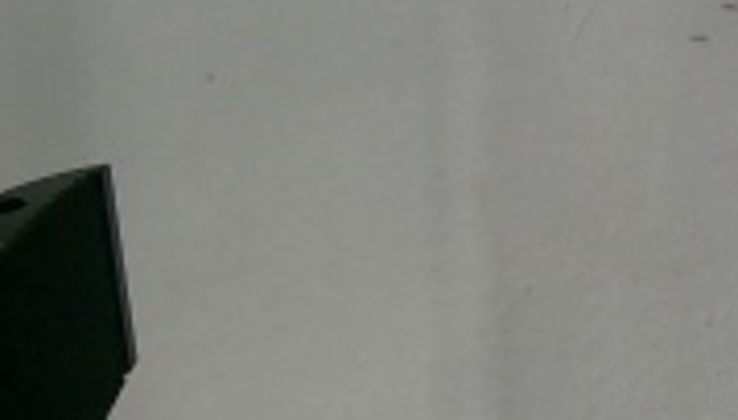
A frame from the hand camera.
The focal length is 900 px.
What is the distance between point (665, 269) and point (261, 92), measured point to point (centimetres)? 12.8 cm
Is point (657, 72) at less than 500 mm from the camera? Yes
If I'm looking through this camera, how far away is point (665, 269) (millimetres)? 257 mm
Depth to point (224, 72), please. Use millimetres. 261 mm
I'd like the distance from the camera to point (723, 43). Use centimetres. 24.9 cm
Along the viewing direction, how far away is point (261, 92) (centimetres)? 26.1 cm
